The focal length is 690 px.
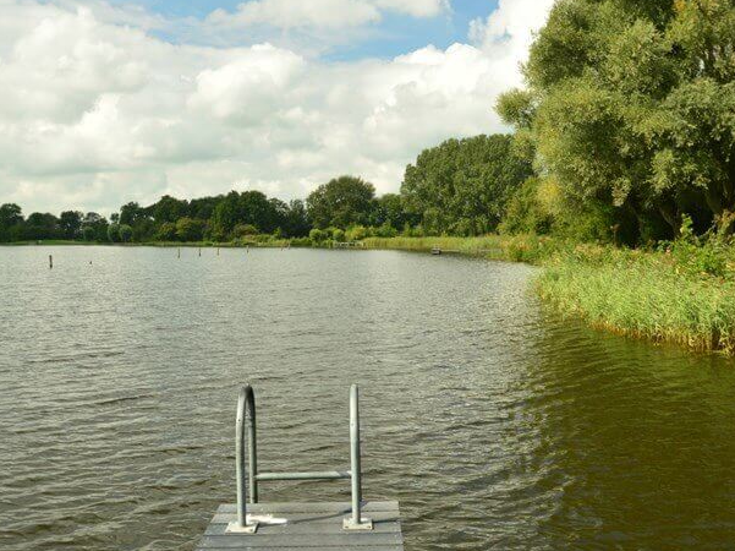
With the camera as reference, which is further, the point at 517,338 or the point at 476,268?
the point at 476,268

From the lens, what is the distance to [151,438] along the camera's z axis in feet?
44.1

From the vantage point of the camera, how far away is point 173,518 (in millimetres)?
9617

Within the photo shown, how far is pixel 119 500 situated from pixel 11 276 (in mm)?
67596

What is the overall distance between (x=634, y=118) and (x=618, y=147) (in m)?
2.00

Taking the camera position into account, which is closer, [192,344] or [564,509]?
[564,509]

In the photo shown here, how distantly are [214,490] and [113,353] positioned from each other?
13827 millimetres

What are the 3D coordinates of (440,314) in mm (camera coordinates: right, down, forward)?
(3524, 1883, 33774)

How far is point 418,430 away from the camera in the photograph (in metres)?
14.1

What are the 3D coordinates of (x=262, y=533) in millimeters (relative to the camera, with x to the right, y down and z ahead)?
(-980, 2398, 6342)

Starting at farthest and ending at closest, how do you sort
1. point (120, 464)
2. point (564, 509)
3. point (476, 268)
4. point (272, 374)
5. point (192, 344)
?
point (476, 268) → point (192, 344) → point (272, 374) → point (120, 464) → point (564, 509)

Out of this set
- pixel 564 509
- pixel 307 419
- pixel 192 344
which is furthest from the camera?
pixel 192 344

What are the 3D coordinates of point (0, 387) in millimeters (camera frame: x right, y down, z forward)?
(-9762, 2978, 17855)

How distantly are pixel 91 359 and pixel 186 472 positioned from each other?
1196 centimetres

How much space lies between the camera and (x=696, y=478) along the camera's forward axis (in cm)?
1110

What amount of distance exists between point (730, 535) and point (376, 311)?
26612 millimetres

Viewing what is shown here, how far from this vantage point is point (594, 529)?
9.29 metres

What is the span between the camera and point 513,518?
9.72 meters

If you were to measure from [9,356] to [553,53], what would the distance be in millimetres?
29520

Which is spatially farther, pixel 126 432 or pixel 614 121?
pixel 614 121

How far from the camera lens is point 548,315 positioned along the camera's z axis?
3213 centimetres

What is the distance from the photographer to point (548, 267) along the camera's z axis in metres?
36.8

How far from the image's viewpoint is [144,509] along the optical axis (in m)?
9.89
